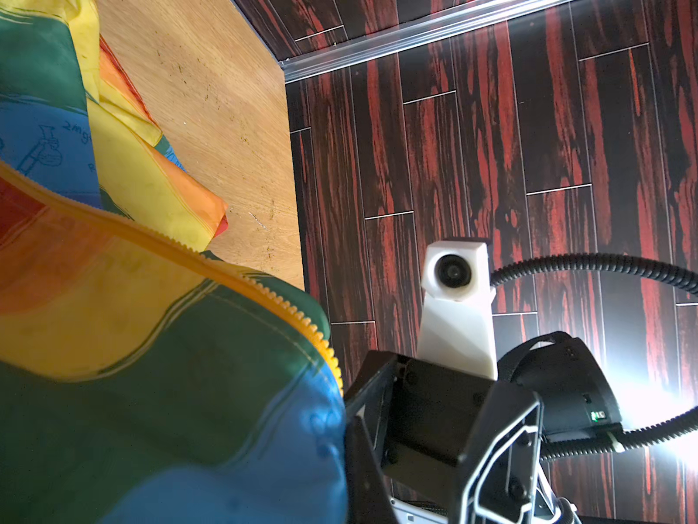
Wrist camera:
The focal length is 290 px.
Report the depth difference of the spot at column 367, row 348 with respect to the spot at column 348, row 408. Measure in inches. The gap is 21.9 inches.
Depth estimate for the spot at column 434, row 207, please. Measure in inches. Estimated at 25.9 inches.
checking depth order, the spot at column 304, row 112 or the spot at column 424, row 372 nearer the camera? That would be the spot at column 424, row 372.
